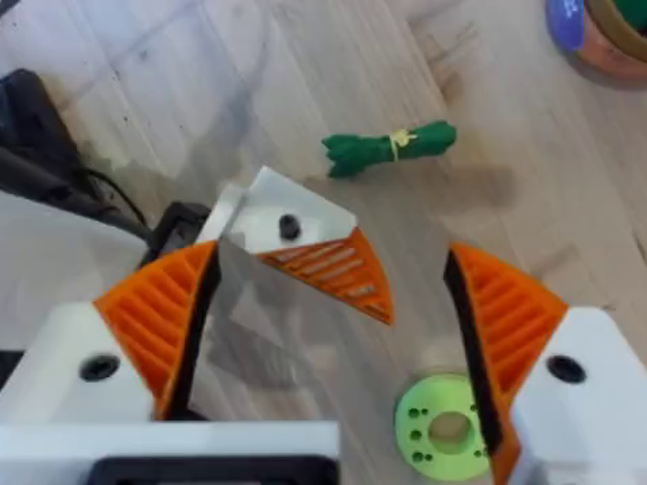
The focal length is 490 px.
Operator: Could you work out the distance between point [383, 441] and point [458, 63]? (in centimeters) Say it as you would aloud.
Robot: thirty-two centimetres
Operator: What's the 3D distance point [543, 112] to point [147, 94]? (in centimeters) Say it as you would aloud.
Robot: thirty-two centimetres
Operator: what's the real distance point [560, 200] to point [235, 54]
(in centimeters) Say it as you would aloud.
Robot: twenty-nine centimetres
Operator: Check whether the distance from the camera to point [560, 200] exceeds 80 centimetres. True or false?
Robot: false
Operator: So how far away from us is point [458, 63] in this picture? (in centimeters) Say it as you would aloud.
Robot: thirty-eight centimetres
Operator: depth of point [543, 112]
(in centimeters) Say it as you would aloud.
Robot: thirty-nine centimetres
